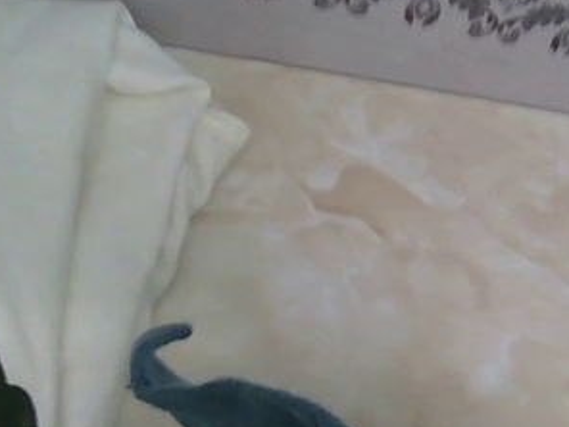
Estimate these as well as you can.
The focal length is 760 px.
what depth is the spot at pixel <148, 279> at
Somewhere near 24.0 centimetres.
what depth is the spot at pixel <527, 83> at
Somewhere near 30.6 centimetres.
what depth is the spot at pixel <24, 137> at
Somewhere near 23.8 centimetres.
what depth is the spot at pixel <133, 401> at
Somewhere near 23.7 centimetres.
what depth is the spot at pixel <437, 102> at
Somewhere near 31.2 centimetres.
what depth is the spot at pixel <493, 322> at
Somewhere near 26.9 centimetres.
